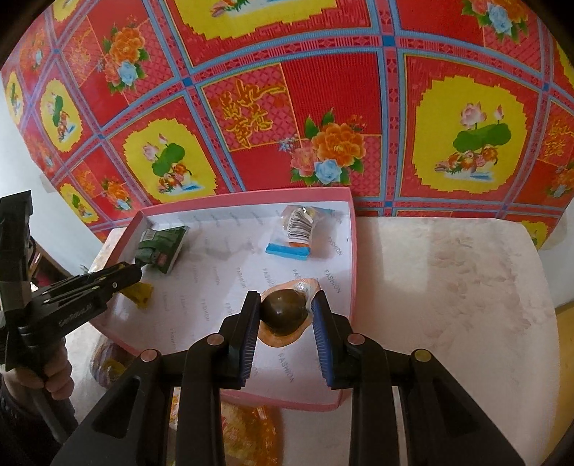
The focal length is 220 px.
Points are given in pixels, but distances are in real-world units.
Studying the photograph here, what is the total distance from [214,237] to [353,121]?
0.592ft

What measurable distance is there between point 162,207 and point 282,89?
0.696ft

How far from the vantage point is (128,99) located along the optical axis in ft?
0.474

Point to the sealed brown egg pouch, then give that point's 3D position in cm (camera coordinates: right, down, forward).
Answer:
(284,312), at (-0.1, 4.1, 11.2)

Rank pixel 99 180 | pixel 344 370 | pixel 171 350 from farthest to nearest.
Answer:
1. pixel 99 180
2. pixel 171 350
3. pixel 344 370

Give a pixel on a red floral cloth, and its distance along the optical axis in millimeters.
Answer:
[287, 87], 134 millimeters

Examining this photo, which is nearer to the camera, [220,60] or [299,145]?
[220,60]

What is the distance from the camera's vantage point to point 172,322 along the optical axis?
17.7cm

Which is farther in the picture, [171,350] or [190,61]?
[171,350]

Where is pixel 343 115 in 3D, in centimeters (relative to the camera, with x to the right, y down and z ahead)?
(4.1, -8.6, 14.4)

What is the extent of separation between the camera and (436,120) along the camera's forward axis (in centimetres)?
12.2

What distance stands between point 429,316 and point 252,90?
21.2cm

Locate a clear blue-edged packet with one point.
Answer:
(296, 231)

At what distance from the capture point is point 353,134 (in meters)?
0.154

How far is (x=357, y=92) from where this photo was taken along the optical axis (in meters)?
0.127

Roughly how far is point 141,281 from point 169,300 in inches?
2.42

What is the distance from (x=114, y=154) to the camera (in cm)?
19.9

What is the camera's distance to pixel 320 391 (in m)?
0.119

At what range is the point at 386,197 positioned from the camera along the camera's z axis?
0.194 meters

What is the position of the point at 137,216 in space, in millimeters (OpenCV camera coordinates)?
(-212, -25, 264)
